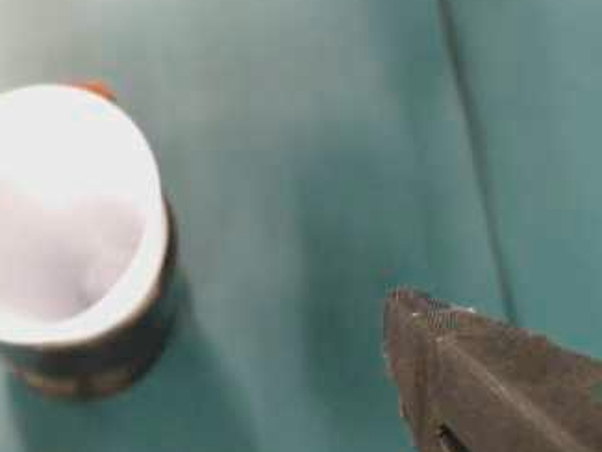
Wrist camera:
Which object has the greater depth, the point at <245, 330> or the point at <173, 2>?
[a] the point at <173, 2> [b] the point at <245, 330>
[a] the point at <173, 2>
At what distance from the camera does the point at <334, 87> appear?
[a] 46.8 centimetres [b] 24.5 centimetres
[a] 46.8 centimetres
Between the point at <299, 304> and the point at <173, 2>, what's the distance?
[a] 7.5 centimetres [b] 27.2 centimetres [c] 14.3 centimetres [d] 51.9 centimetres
[c] 14.3 centimetres
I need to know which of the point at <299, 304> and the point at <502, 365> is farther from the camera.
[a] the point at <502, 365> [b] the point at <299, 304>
[b] the point at <299, 304>
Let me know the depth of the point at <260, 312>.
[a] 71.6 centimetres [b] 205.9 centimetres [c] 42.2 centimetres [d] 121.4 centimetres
[c] 42.2 centimetres
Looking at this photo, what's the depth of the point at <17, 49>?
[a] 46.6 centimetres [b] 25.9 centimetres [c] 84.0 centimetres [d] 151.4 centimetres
[a] 46.6 centimetres
